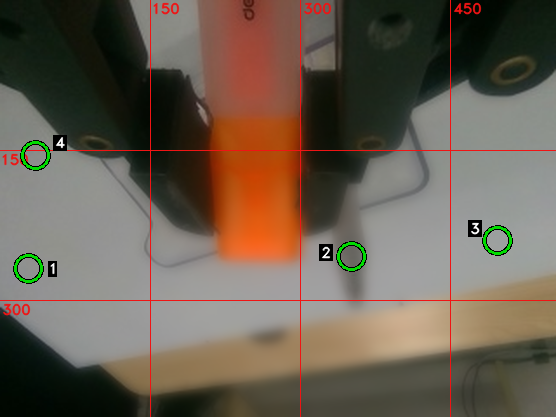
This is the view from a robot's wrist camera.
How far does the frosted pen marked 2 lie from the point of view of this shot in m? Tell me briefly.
From where the picture was taken, the frosted pen marked 2 is about 0.12 m away.
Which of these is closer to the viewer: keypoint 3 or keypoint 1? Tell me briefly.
Between keypoint 3 and keypoint 1, the one more in the foreground is keypoint 3.
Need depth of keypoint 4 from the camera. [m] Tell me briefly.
The estimated depth of keypoint 4 from the camera is 0.29 m.
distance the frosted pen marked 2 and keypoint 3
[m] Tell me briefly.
Going straight from the frosted pen marked 2 to keypoint 3 covers 0.19 m.
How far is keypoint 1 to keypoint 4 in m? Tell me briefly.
As the crow flies, keypoint 1 to keypoint 4 is 0.14 m.
